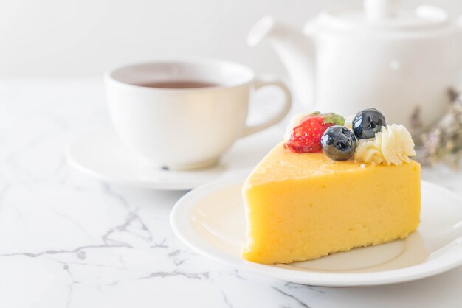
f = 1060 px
Q1. Give your best guess for how wide the blueberry at (339,143) is. (Unit: centimetres) Leave out the unit.
A1. 1.7

Q2. Estimate the camera's range to the white teacup. (Unit: centimetres) Leave out the unit.
A2. 61.1

Q3. Along whichever side is longest, how long is the strawberry (centimetres)? Leave out the unit.
A3. 2.9

Q4. What's the distance between the white saucer at (148,175) and the blueberry at (339,143) (centimetres)? Leave out the unit.
A4. 14.1

Q5. How long is the white saucer at (148,175), as best you can tell (centimetres)? Leave out the unit.
A5. 12.8

